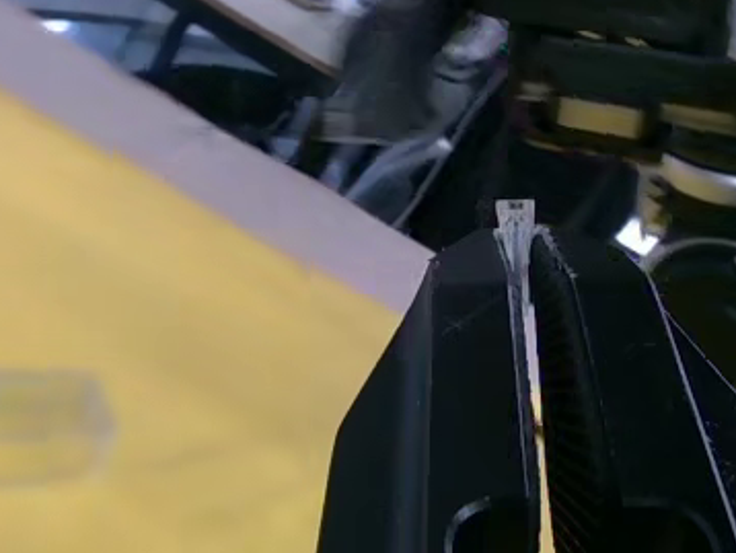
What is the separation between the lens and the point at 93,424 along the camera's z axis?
0.34 m

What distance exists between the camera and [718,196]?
1.034 feet

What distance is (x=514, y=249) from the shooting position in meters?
0.09

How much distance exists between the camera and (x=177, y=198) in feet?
1.86

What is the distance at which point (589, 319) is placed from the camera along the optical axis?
0.07 m

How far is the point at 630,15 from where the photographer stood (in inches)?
7.11

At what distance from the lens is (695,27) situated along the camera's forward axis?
0.18m

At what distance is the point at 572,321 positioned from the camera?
0.237 feet

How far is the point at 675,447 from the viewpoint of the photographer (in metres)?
0.06
